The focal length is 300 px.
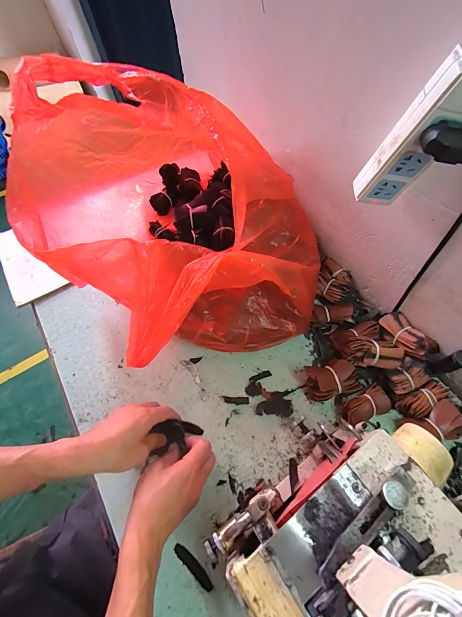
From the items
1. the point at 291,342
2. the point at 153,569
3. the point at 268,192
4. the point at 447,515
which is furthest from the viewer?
the point at 291,342

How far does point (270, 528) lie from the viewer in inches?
12.75

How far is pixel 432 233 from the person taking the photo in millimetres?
387

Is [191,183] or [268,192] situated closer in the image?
[268,192]

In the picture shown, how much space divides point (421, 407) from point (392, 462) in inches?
6.68

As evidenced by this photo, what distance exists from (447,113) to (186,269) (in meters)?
0.352

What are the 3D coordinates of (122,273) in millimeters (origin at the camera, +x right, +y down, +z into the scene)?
(-175, -59, 493)

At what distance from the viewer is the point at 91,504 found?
47.0 cm

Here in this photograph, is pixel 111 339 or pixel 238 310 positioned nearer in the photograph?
pixel 238 310

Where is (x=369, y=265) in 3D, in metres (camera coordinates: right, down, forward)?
(0.250, -0.079, 0.525)

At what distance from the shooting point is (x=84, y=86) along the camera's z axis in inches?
18.10

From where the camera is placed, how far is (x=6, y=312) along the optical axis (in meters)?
1.419

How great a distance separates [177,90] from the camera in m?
0.467

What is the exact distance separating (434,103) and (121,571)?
1.766 ft

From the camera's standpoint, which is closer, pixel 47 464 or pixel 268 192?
pixel 47 464

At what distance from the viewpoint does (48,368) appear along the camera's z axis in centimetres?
132.8

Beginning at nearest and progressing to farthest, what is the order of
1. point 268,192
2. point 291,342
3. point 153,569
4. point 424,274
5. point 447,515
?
point 447,515 < point 153,569 < point 424,274 < point 268,192 < point 291,342

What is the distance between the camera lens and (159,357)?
54.7 centimetres

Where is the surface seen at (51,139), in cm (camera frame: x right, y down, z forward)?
(-27.9, -26.5, 46.1)

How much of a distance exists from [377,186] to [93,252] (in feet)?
1.309

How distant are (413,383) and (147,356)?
0.423 metres

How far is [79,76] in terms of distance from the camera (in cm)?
44.7

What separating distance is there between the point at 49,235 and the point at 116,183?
24.2cm
